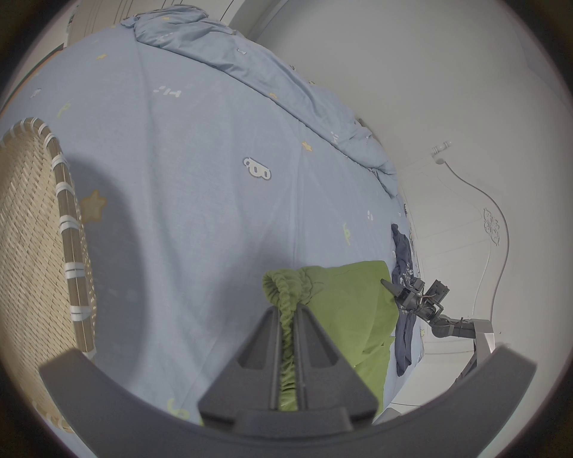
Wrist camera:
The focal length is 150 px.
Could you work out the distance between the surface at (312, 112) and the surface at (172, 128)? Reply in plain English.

The surface at (172, 128) lies at a distance from the surface at (312, 112) of about 419 millimetres.

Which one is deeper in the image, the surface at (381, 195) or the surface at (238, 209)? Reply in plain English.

Between the surface at (381, 195) and the surface at (238, 209), the one that lies farther from the camera is the surface at (381, 195).

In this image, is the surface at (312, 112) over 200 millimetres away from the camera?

Yep

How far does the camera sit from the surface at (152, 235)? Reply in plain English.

Seen from the camera, the surface at (152, 235) lies at a depth of 128 millimetres.

